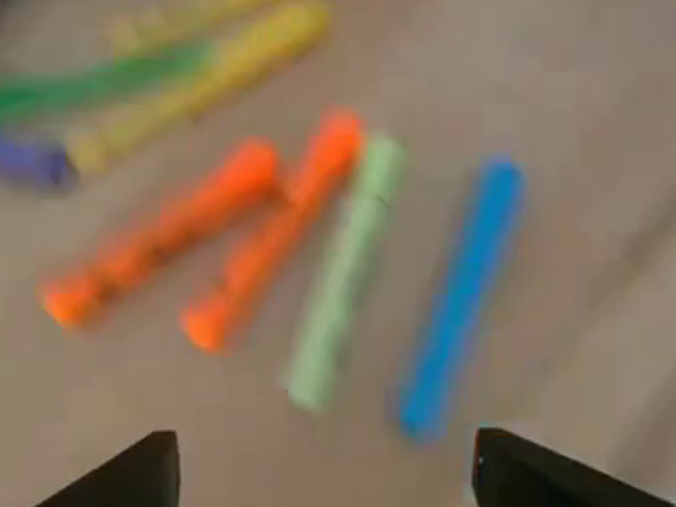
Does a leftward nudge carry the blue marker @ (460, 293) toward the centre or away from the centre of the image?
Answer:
toward the centre
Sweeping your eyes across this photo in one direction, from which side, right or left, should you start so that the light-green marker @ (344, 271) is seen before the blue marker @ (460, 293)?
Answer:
left
